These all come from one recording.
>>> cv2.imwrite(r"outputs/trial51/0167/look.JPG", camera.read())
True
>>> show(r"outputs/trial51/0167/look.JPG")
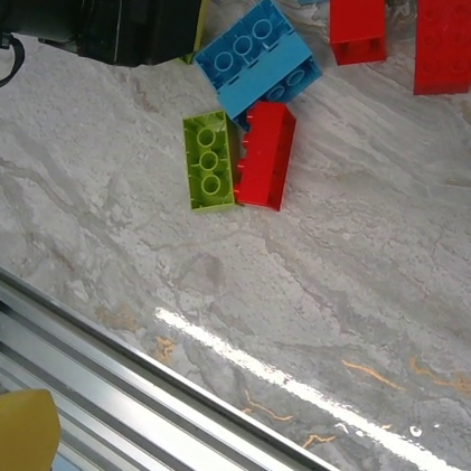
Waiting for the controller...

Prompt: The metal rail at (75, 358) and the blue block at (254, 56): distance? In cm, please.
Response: It's about 26.0 centimetres.

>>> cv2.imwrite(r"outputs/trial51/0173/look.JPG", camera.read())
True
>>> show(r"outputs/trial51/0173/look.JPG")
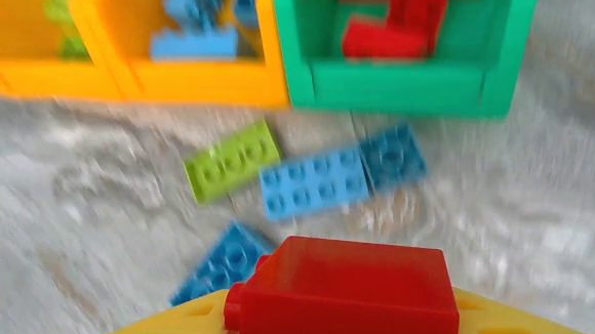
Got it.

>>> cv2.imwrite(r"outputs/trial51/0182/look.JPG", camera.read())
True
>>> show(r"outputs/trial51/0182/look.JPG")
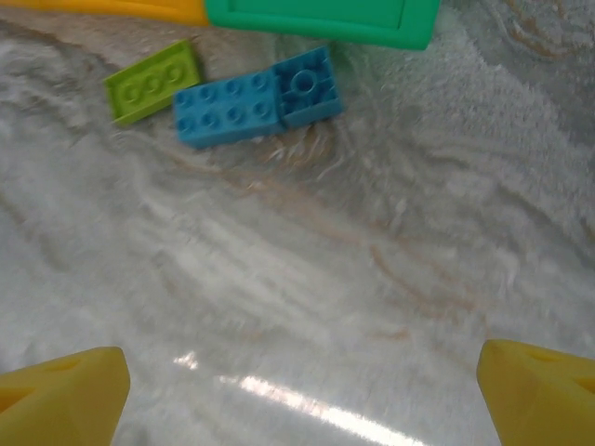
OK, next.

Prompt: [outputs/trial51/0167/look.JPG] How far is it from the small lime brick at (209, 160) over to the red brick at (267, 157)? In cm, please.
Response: My estimate is 4.8 centimetres.

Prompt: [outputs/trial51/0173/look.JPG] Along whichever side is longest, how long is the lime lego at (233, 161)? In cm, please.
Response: It's 6.7 centimetres long.

